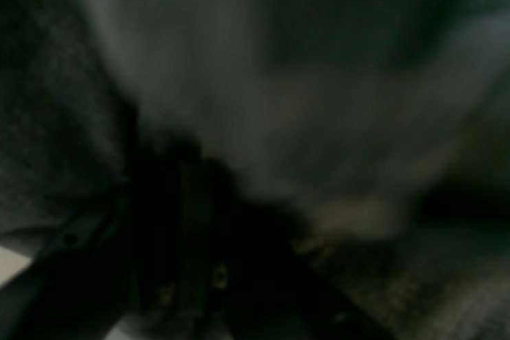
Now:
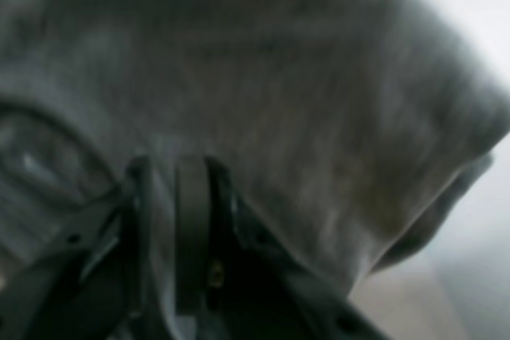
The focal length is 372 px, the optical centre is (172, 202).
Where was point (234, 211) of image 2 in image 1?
on the gripper
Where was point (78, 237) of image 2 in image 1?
on the gripper
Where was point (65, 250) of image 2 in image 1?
on the gripper
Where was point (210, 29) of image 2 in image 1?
out of view
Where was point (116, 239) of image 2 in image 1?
on the gripper
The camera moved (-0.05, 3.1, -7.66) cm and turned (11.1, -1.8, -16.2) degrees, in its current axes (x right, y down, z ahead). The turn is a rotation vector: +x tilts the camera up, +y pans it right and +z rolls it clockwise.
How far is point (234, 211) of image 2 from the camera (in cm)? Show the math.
Same point in image 1: it moves with the camera, so can't triangulate
Depth ≈ 9.2 cm
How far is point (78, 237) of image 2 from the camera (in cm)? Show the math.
Same point in image 1: it moves with the camera, so can't triangulate
Depth ≈ 8.6 cm
